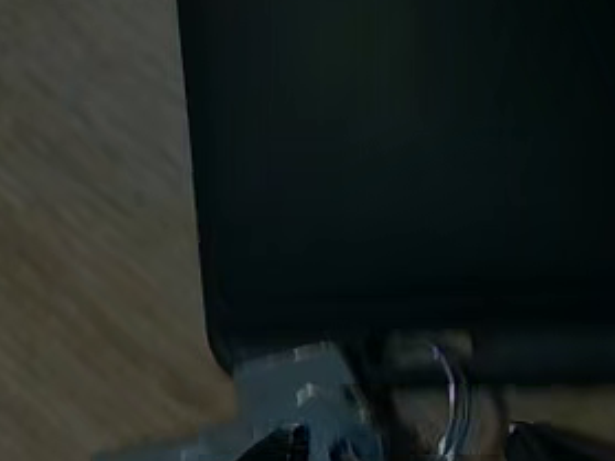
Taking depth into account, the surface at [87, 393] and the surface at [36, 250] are 2.4 centimeters apart.
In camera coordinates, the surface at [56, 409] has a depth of 14.4 centimeters.
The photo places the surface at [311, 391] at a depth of 13.0 centimeters.
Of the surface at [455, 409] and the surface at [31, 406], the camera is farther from the surface at [31, 406].
